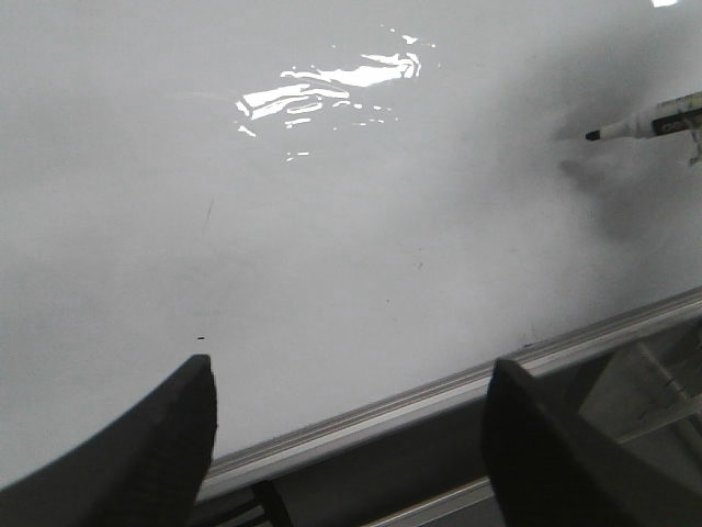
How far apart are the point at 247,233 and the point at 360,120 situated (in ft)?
0.251

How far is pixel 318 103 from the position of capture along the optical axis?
252 mm

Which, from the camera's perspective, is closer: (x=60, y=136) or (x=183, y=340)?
(x=60, y=136)

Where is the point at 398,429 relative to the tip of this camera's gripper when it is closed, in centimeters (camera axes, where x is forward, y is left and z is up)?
(18.8, -2.7, -7.2)

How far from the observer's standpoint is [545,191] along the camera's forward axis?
295 millimetres

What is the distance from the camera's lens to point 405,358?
11.81 inches

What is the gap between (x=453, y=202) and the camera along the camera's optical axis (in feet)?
0.928

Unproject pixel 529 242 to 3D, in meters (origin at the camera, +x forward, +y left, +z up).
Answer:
(0.301, -0.098, 0.000)

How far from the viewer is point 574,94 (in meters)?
0.284

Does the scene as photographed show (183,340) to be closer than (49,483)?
No

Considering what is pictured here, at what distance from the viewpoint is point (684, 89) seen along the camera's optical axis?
0.299 meters

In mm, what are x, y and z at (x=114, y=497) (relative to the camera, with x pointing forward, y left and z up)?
(67, 29, -31)

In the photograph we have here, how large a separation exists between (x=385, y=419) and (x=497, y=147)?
16.0 cm

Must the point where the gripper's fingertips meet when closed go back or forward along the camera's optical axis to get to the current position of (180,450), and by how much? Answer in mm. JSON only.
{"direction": "back", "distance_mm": 24}

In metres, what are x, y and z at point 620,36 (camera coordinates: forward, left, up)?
(0.281, -0.138, 0.105)

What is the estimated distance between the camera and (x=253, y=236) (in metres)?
0.260

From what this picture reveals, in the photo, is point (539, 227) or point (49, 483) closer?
point (49, 483)

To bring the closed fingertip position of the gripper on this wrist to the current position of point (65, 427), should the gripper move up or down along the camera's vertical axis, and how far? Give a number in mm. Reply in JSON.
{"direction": "down", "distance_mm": 56}

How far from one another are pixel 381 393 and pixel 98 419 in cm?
14.4

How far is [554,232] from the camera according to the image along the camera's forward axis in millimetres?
303

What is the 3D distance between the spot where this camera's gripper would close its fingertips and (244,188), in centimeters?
15.6

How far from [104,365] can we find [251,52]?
0.526ft

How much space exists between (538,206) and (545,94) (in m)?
0.059

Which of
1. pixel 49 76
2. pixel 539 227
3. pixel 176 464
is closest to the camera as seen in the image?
pixel 176 464

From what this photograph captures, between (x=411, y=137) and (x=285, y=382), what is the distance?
14.2cm

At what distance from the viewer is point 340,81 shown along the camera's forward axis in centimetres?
25.2

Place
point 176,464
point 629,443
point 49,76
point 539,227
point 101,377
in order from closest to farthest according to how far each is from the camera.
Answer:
point 176,464
point 49,76
point 101,377
point 539,227
point 629,443
